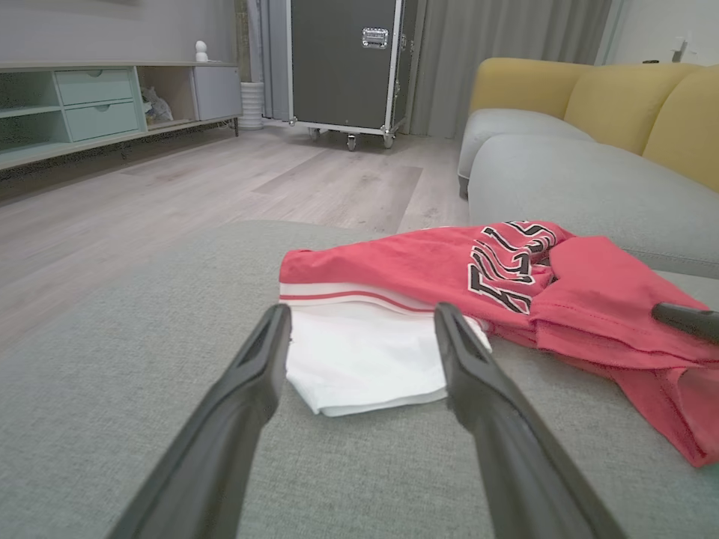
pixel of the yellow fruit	Not in frame.
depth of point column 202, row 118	7.8 feet.
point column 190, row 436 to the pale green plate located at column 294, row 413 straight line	Pale green plate not visible.
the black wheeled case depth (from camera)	7.9 feet.
